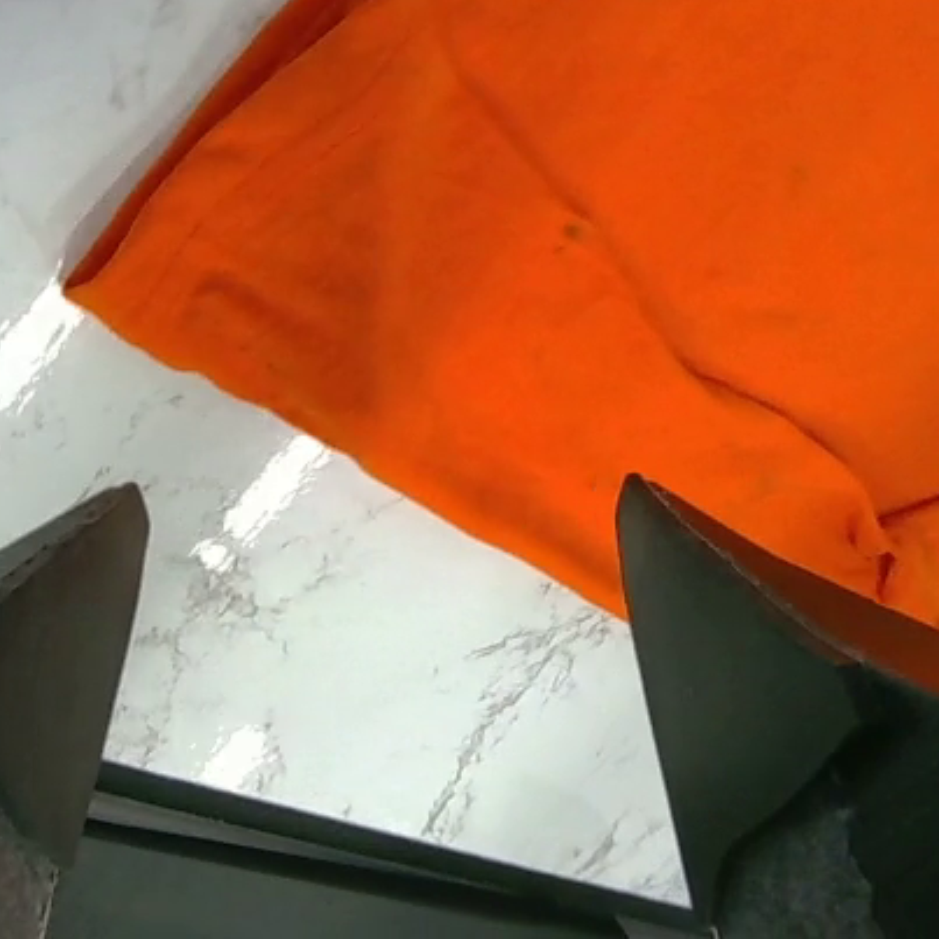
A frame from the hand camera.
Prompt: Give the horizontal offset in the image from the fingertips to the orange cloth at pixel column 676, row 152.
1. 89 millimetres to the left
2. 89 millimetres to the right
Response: 2.

